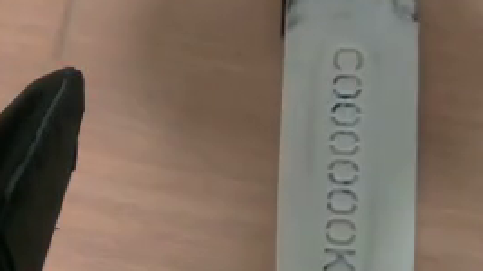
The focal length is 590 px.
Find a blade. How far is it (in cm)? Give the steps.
Pixel: (351, 188)
Opposite edges: (283, 89), (419, 93)
Apparent size = √((419 - 283)² + (93 - 89)²) = 136 px
Actual size ≈ 4.5 cm
Distance from the camera = focal length × actual size / apparent size = 590 × 4.5 / 136 = 19.5 cm
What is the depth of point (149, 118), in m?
0.220
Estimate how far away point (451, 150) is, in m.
0.208
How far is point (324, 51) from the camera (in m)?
0.202
